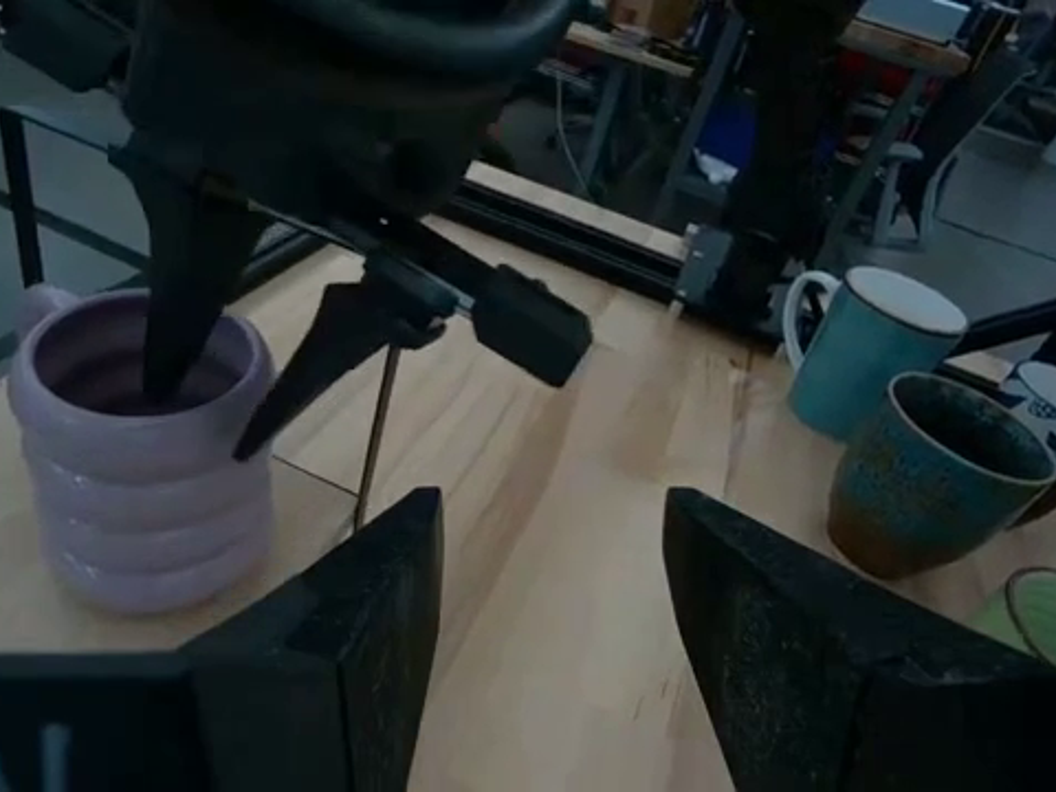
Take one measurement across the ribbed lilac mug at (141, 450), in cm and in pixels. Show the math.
Real span ≈ 12.1 cm
Endpoints: (141, 291), (141, 612)
Span in the image = 612 - 291 = 321 px
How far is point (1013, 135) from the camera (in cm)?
411.2
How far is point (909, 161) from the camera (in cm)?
238.9
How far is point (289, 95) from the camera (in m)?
0.14
